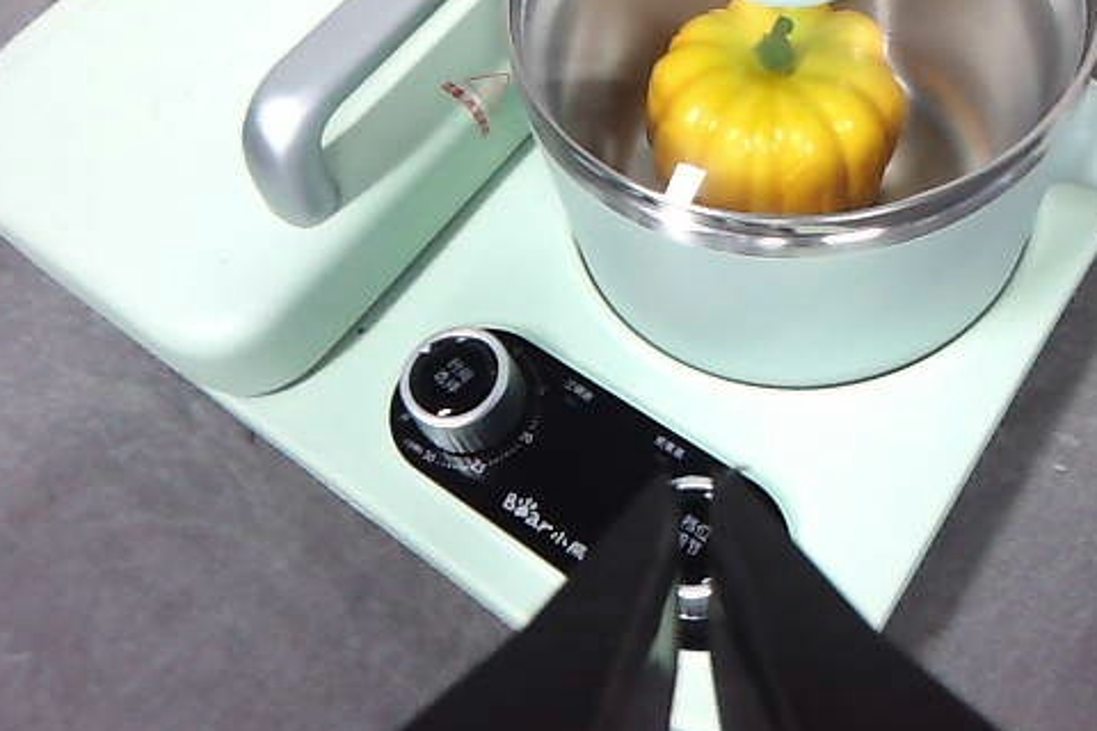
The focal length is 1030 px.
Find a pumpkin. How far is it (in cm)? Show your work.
Location: (780, 101)
Opposite edges: (647, 97), (904, 117)
Apparent size = √((904 − 647)² + (117 − 97)²) = 258 px
Physical size ≈ 7.9 cm
Distance from the camera = focal length × physical size / apparent size = 1030 × 7.9 / 258 = 31.5 cm
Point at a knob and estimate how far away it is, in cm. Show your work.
Location: (460, 387)
Opposite edges: (432, 336), (494, 445)
Apparent size = √((494 − 432)² + (445 − 336)²) = 125 px
Physical size ≈ 3.7 cm
Distance from the camera = focal length × physical size / apparent size = 1030 × 3.7 / 125 = 30.5 cm
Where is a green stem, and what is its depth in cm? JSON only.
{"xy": [775, 51], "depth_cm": 30.9}
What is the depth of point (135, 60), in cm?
36.0
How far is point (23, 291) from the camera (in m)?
0.426
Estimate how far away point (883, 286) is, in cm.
25.9
